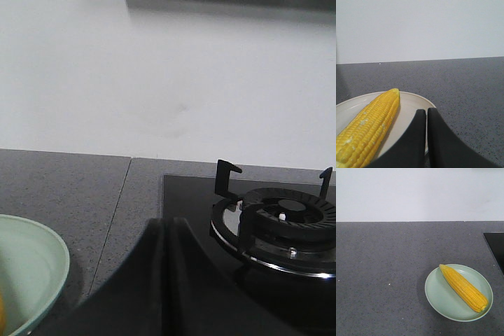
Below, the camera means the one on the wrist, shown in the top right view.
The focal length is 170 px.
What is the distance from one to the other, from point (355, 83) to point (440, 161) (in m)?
0.43

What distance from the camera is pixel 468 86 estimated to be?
410 millimetres

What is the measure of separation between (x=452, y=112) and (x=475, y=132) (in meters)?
0.06

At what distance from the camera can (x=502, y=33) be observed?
0.60 meters

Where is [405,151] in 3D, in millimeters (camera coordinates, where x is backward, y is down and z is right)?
(-70, 27, -6)

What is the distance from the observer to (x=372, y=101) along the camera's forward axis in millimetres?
286

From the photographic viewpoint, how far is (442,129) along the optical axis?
0.09m

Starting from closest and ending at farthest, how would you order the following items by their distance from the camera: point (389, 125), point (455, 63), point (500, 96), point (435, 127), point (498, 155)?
1. point (435, 127)
2. point (498, 155)
3. point (389, 125)
4. point (500, 96)
5. point (455, 63)

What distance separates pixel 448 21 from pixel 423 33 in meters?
0.09

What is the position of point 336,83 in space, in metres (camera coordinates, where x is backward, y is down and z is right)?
(-0.467, -0.002, -0.220)

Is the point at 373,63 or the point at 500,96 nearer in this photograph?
the point at 500,96

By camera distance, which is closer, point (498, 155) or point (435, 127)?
point (435, 127)

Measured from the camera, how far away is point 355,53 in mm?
636

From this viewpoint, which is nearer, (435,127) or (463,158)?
(463,158)

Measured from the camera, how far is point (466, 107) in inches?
12.93

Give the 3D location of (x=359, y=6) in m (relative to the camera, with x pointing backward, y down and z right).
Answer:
(-0.568, -0.255, -0.200)

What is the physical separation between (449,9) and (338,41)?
402 millimetres

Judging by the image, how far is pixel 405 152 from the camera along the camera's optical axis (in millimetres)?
70

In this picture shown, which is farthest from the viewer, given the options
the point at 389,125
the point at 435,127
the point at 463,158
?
the point at 389,125

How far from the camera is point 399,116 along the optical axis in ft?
0.98

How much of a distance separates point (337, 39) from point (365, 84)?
0.908ft

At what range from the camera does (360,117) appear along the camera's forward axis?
246mm

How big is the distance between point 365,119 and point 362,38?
44.7cm
